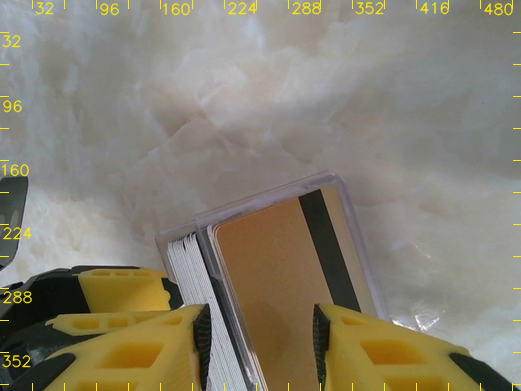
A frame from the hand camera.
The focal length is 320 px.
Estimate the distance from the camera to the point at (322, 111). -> roughly 14.8 cm
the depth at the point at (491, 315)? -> roughly 12.8 cm
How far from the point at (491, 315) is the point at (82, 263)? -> roughly 28.3 cm
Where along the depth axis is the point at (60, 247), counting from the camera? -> roughly 28.4 cm
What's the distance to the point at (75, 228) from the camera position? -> roughly 26.6 cm
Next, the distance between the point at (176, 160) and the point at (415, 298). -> roughly 15.0 cm
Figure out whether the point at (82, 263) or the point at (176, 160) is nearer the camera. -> the point at (176, 160)
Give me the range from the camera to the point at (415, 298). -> roughly 14.2 cm
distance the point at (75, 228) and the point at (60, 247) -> roughly 3.5 cm
